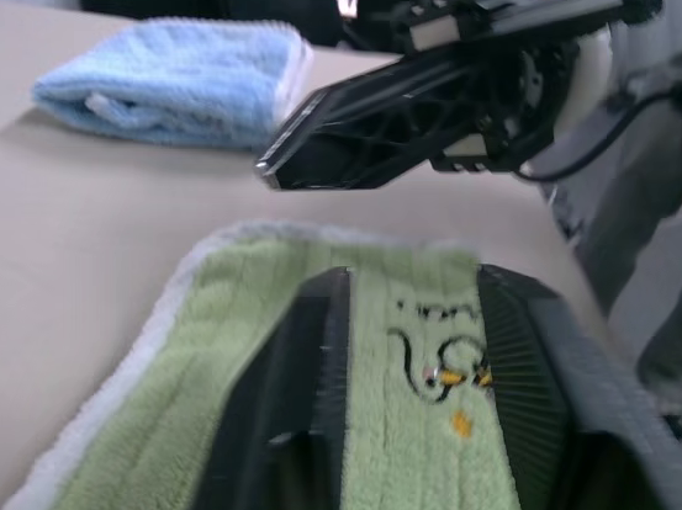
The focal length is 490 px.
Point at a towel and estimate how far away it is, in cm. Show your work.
Pixel: (170, 83)
Edges: (48, 73), (302, 88)
Size in the image = √((302 − 48)² + (88 − 73)²) = 254 px
Actual size ≈ 16.1 cm
Distance from the camera = focal length × actual size / size in the image = 490 × 16.1 / 254 = 31.1 cm
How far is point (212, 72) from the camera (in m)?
0.311
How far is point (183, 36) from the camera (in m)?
0.351
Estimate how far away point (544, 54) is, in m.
0.151
